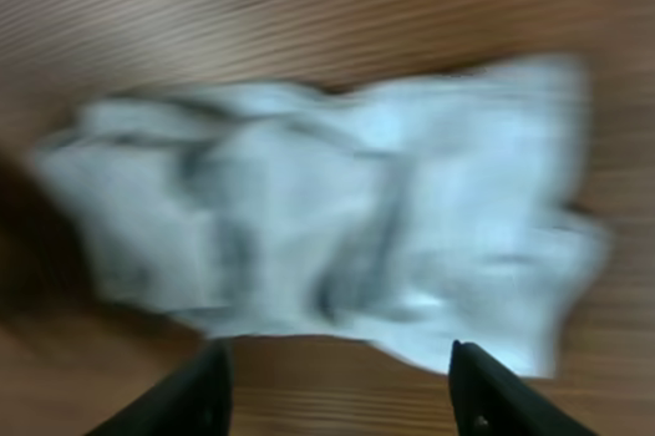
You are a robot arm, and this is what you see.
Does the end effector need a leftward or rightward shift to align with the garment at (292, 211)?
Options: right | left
left

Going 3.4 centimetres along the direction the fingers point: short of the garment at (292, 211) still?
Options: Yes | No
Yes

